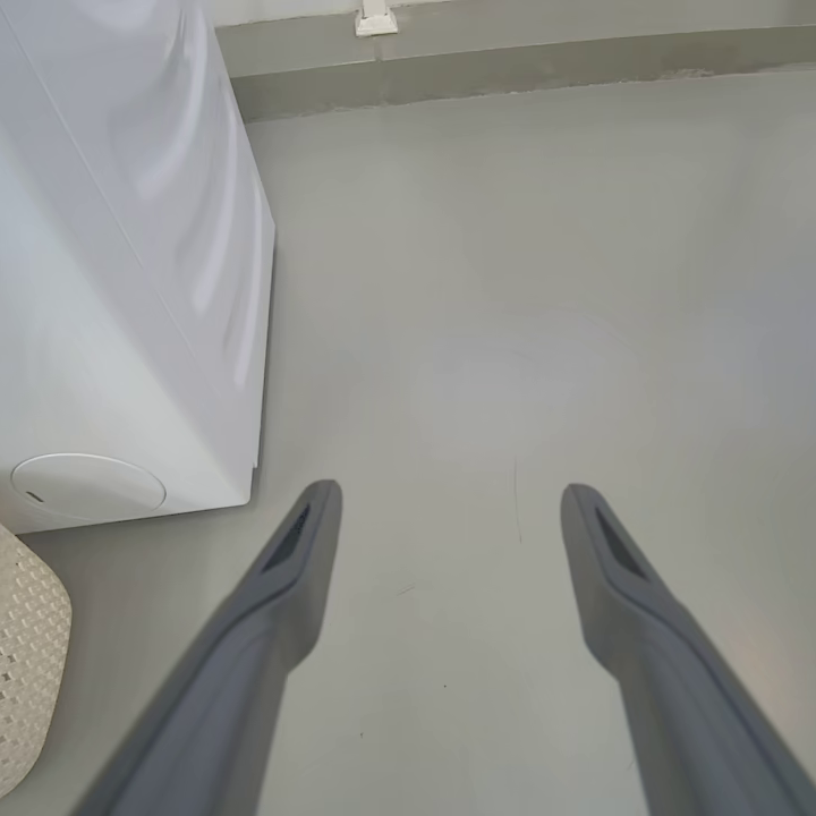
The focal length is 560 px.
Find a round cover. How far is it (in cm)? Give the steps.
Location: (87, 486)
Edges: (15, 489), (164, 489)
Size in pixels = 164 - 15 = 149 px
Physical size: about 10.7 cm
Distance from the camera = focal length * physical size / size in pixels = 560 * 10.7 / 149 = 40.2 cm
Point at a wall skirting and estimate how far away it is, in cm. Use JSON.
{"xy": [671, 68], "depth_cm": 88.8}
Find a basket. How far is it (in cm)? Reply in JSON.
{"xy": [15, 613], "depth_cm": 34.8}
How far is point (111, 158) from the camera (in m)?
0.299
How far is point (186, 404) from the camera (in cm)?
36.7
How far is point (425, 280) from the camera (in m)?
0.631
